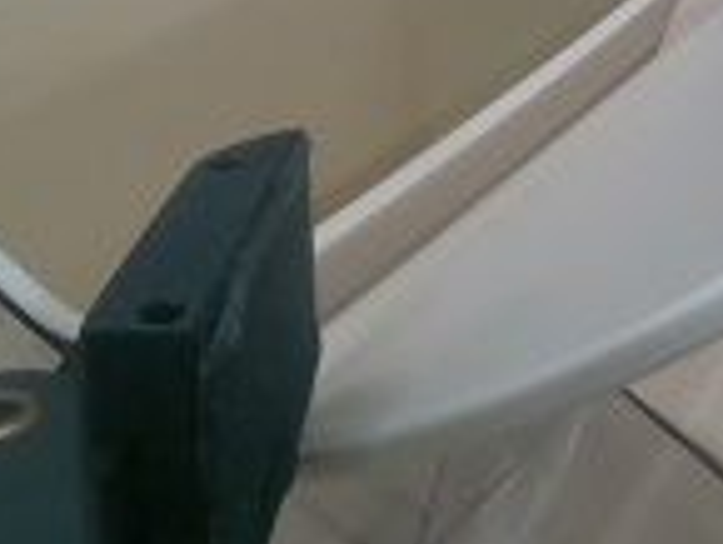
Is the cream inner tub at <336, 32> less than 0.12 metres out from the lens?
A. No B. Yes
A
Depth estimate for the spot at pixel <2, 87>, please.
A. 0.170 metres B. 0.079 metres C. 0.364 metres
A
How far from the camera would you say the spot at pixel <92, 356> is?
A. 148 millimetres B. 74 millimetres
B
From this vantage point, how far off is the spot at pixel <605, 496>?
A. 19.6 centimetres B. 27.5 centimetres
B
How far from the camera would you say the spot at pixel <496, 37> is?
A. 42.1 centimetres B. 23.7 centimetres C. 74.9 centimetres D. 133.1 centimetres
B
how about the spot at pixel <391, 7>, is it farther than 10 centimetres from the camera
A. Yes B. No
A
